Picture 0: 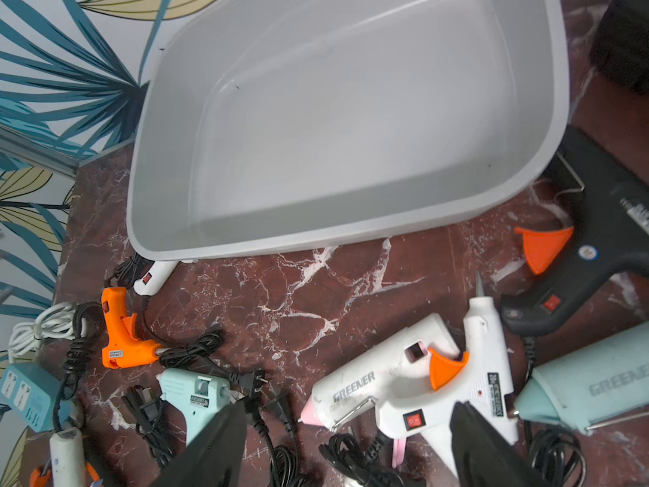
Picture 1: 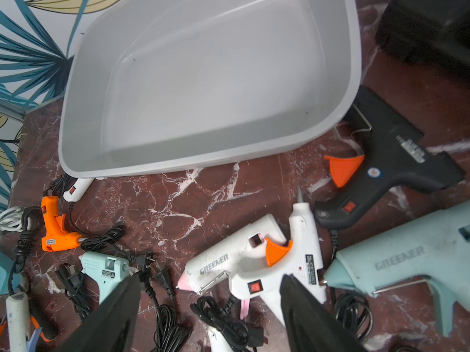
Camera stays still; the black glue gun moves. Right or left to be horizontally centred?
left

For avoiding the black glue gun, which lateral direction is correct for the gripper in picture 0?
left

